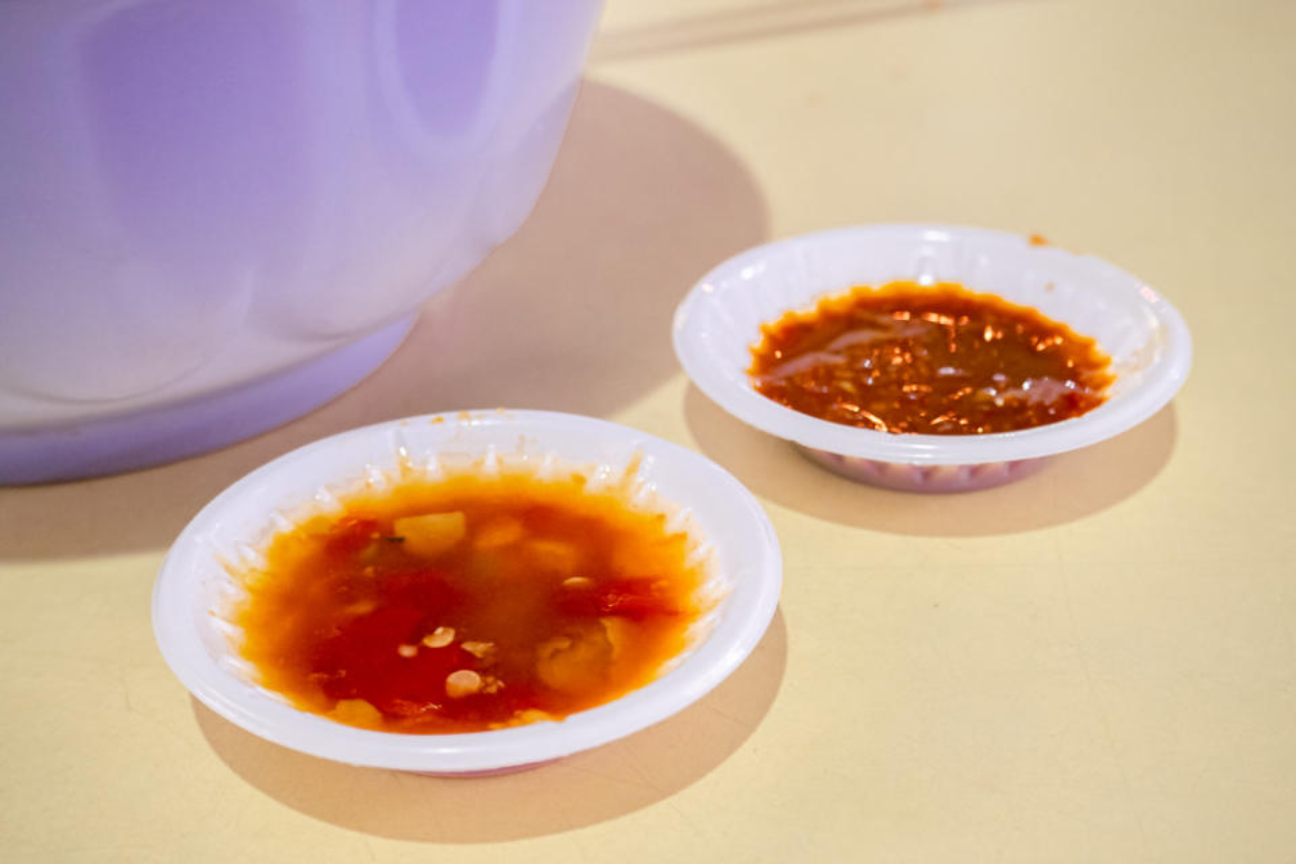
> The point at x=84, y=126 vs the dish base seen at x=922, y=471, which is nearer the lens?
Should be the point at x=84, y=126.
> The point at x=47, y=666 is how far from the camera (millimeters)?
It's about 324 millimeters away.
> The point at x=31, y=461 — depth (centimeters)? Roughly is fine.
Looks like 35 centimeters.
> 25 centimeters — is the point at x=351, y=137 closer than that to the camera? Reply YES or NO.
NO
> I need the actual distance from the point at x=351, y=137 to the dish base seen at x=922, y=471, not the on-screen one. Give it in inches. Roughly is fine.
About 4 inches, straight-line.
